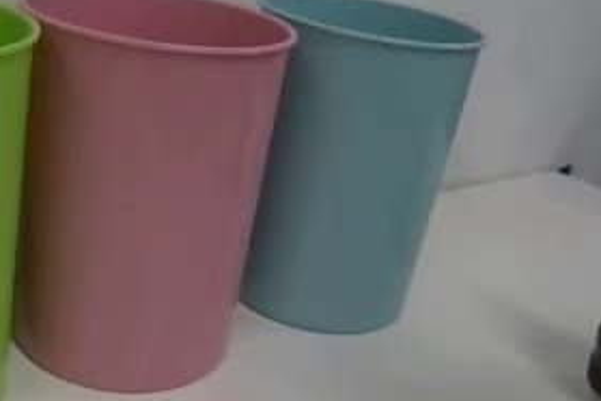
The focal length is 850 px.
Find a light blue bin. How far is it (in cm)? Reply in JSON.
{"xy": [367, 119], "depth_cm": 55.9}
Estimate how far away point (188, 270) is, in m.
0.498
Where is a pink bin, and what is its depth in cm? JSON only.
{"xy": [145, 149], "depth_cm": 45.5}
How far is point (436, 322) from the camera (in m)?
0.666
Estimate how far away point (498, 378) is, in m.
0.599
